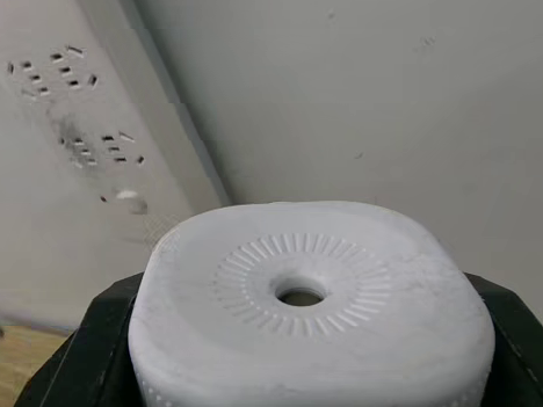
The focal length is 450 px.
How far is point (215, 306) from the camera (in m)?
0.07
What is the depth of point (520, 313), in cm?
7.0
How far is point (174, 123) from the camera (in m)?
0.23
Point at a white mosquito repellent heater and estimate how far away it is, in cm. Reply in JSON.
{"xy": [312, 340], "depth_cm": 6.2}
